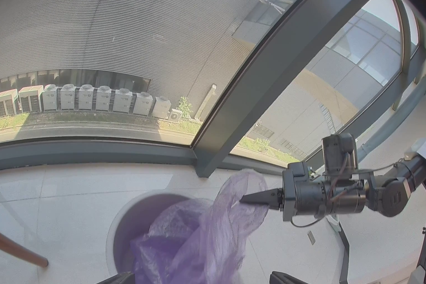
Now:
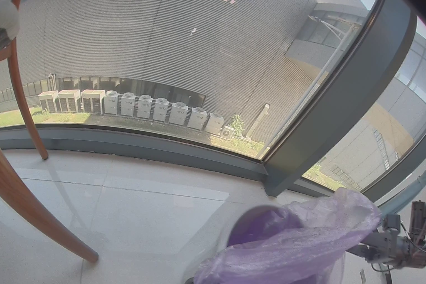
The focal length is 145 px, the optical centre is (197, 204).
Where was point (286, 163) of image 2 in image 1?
[212, 145]
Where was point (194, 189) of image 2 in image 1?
[125, 183]
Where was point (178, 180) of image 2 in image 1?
[109, 178]
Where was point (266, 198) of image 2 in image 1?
[197, 180]
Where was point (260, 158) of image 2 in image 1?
[190, 143]
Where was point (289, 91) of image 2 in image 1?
[208, 77]
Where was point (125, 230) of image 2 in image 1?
[68, 233]
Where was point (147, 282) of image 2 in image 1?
[93, 274]
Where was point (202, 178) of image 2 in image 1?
[133, 172]
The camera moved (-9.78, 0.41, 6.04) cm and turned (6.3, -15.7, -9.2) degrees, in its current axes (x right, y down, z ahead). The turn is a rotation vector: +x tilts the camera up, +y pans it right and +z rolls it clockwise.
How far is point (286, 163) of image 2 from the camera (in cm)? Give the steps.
Same point in image 1: (212, 145)
Lens distortion: too large to triangulate
Estimated depth: about 51.2 cm
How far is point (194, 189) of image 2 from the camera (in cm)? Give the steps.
Same point in image 1: (125, 183)
Lens distortion: too large to triangulate
Estimated depth: about 49.1 cm
